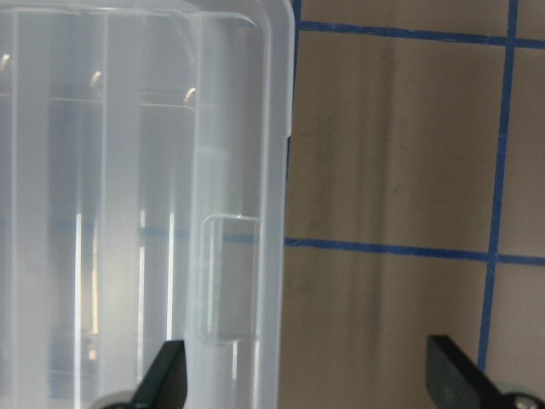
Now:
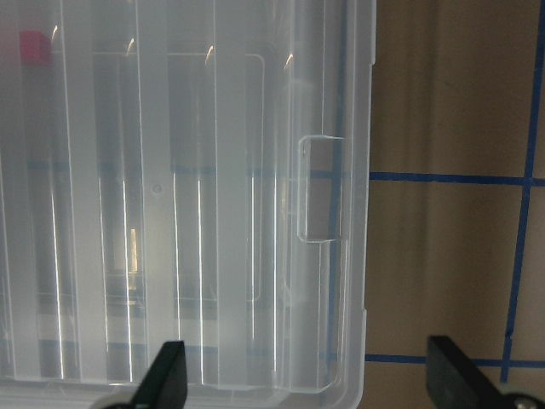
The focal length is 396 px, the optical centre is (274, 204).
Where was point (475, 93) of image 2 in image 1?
[434, 158]
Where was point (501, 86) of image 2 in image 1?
[462, 152]
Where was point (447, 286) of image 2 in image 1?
[403, 372]
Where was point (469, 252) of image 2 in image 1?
[428, 334]
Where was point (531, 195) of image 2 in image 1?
[497, 272]
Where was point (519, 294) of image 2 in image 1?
hidden
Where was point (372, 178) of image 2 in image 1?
[318, 247]
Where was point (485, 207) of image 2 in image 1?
[446, 284]
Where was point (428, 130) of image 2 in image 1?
[382, 197]
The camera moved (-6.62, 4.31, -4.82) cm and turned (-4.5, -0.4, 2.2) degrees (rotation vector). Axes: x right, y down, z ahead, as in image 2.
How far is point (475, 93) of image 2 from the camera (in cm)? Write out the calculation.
Match in image 1: (434, 158)
Lens distortion: small
With the camera's turn undone = (434, 158) rotated by (4.5, 0.4, -2.2) degrees = (437, 120)
Disparity in x = 437 - 475 = -38 px
Pixels from centre = 437 - 274 = 163 px
Depth = (focal length * move right - pixels from centre * move ahead) / disparity = (396 * (-6.62) - 163 * (-4.82)) / (-38) = (-2621.52 - (-785.66)) / (-38) = -1835.86 / (-38) = 48.3 cm
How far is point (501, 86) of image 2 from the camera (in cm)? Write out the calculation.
Match in image 1: (462, 152)
Lens distortion: small
With the camera's turn undone = (462, 152) rotated by (4.5, 0.4, -2.2) degrees = (465, 112)
Disparity in x = 465 - 501 = -36 px
Pixels from centre = 465 - 274 = 191 px
Depth = (focal length * move right - pixels from centre * move ahead) / disparity = (396 * (-6.62) - 191 * (-4.82)) / (-36) = (-2621.52 - (-920.62)) / (-36) = -1700.9 / (-36) = 47.2 cm
